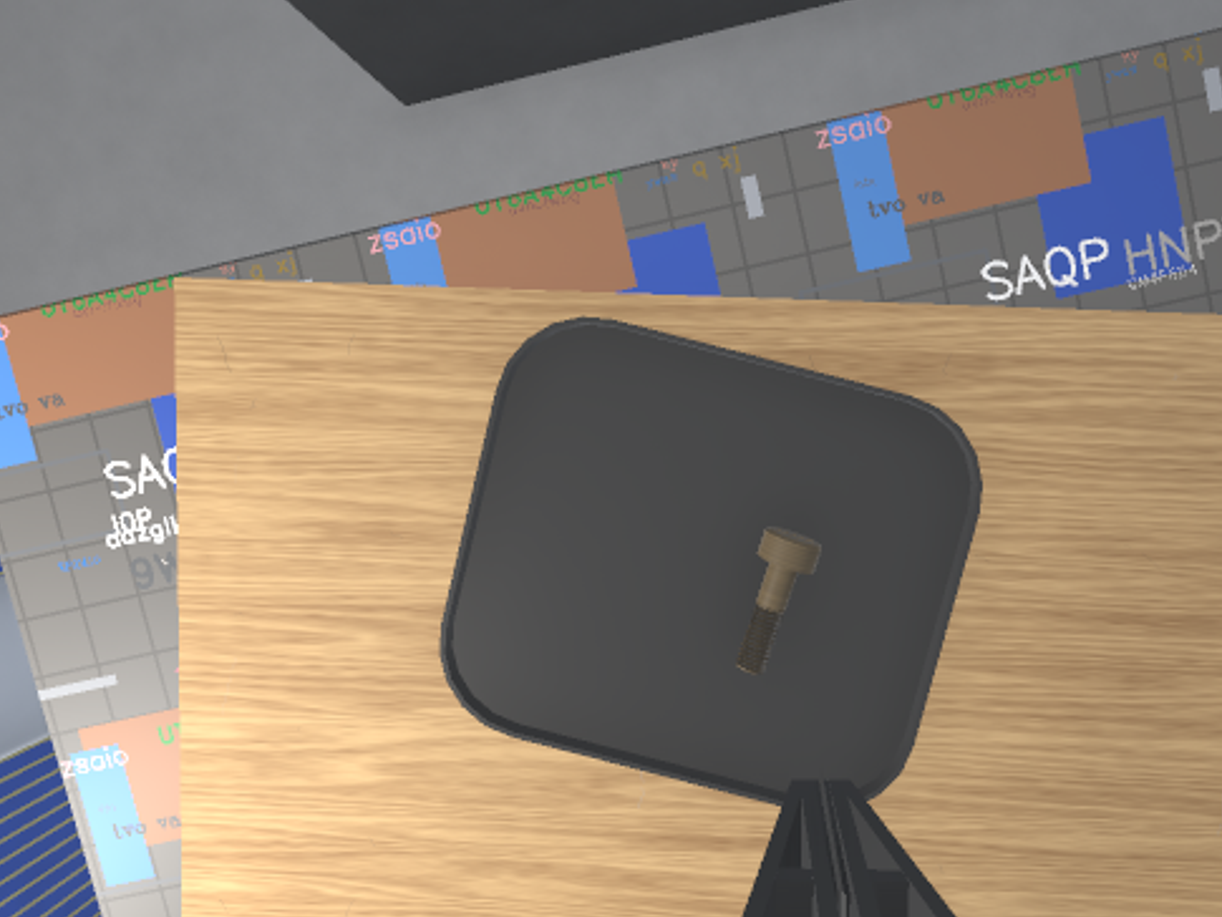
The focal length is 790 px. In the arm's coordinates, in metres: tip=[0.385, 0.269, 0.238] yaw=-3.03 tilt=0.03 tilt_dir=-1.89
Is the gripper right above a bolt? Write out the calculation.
Bolt: pixel (774, 593)
Spot straight below the gripper: (771, 568)
Offset right in the picture ≈ 0.001 m
Offset up in the picture ≈ -0.009 m
Picture right, in the arm's axes = (cos(yaw), sin(yaw)) = (cos(-3.03), sin(-3.03)) = (-0.994, -0.111)
Picture up, in the arm's axes = (-sin(yaw), cos(yaw)) = (0.111, -0.994)
Move = offset right × picture right + offset up × picture up = 0.001 × (-0.994, -0.111) + (-0.009) × (0.111, -0.994) = (-0.002, 0.009) m
Goal = tip + move = (0.385, 0.269) + (-0.002, 0.009) = (0.383, 0.278) m
Distance to move = √((-0.002)² + 0.009²) = 0.009 m
Lined up (within 0.02 m)? 0.009 < 0.02, so yes
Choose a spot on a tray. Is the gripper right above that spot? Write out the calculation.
Tray: pixel (668, 573)
Spot straight below the gripper: (771, 568)
Offset right in the picture ≈ -0.041 m
Offset up in the picture ≈ -0.005 m
Picture right, in the arm's axes = (cos(yaw), sin(yaw)) = (cos(-3.03), sin(-3.03)) = (-0.994, -0.111)
Picture up, in the arm's axes = (-sin(yaw), cos(yaw)) = (0.111, -0.994)
Move = offset right × picture right + offset up × picture up = -0.041 × (-0.994, -0.111) + (-0.005) × (0.111, -0.994) = (0.040, 0.010) m
Goal = tip + move = (0.385, 0.269) + (0.040, 0.010) = (0.425, 0.279) m
Distance to move = √(0.040² + 0.010²) = 0.041 m
Lined up (within 0.02 m)? 0.041 ≥ 0.02, so no
